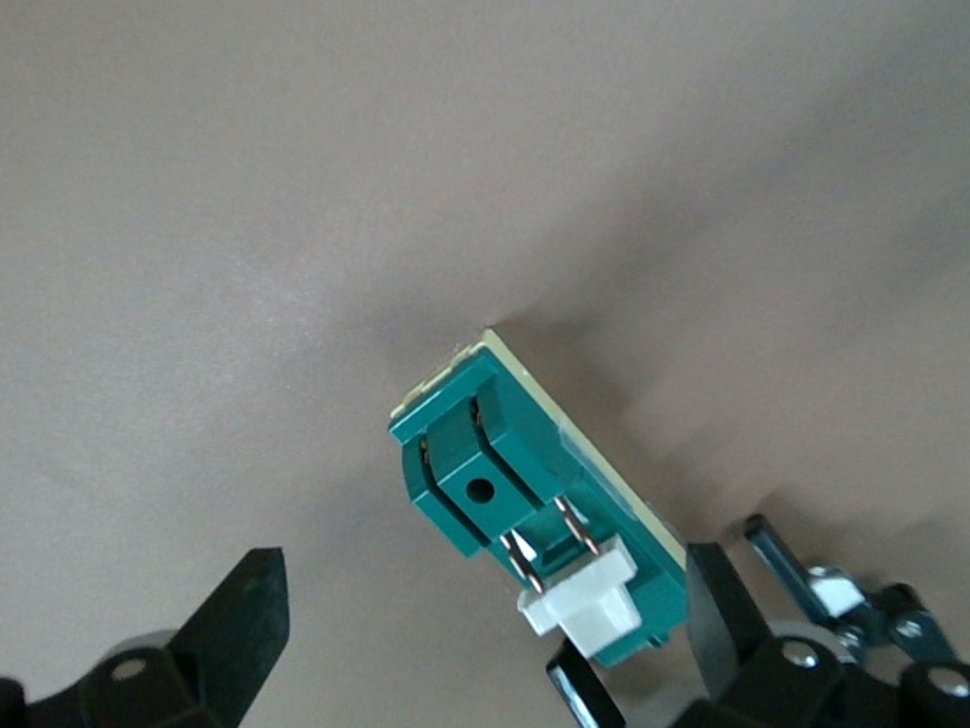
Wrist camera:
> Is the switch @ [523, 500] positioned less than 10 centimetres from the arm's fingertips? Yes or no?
yes
